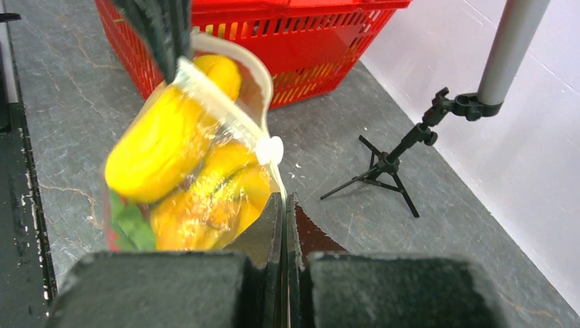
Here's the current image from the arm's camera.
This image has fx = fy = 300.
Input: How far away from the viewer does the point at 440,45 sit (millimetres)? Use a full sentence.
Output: In this image, the depth of the point at 440,45 is roughly 630 millimetres.
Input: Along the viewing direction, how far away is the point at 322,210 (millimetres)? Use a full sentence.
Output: The z-distance from the camera to the point at 322,210 is 474 millimetres.
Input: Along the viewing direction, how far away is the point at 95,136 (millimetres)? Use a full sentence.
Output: From the viewpoint of this photo, the point at 95,136 is 422 millimetres away.
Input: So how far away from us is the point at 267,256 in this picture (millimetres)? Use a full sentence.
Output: The distance between the lens and the point at 267,256 is 74 millimetres.
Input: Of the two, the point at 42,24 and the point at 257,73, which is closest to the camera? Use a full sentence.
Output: Of the point at 42,24 and the point at 257,73, nearest the camera position is the point at 257,73.
